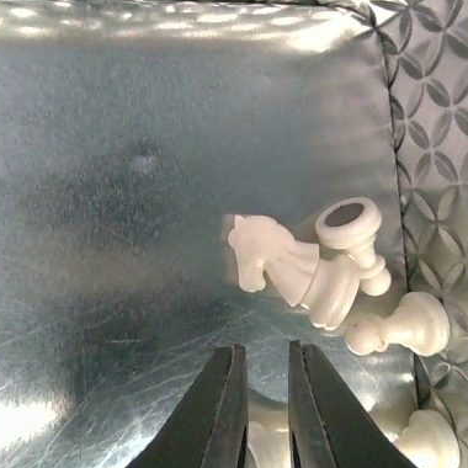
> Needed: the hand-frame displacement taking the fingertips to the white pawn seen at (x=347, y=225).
right 0.7 inches, then up 0.7 inches, then forward 1.2 inches
